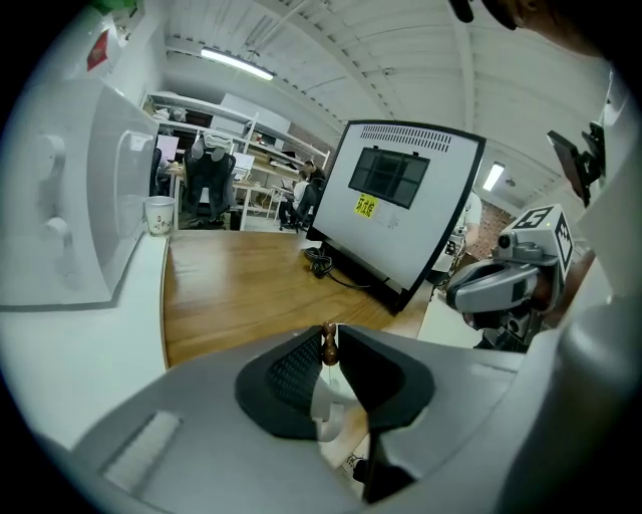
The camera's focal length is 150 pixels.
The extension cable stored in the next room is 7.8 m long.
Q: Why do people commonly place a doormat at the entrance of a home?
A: A doormat allows people to wipe dirt and moisture from their shoes before entering.
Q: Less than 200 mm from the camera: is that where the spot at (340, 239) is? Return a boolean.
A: False
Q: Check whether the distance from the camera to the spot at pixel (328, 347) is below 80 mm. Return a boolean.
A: False
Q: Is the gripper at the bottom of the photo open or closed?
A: The gripper is closed, with its tips around a small brown object.
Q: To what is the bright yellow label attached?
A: The large white panel with dark edges.
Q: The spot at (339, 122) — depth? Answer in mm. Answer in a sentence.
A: I'd say 3223 mm.
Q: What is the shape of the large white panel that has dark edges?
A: The panel is roughly rectangular.
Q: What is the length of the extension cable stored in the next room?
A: The extension cable is 7.8 m long.
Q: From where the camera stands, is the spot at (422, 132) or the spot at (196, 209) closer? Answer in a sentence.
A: It's the spot at (422, 132).
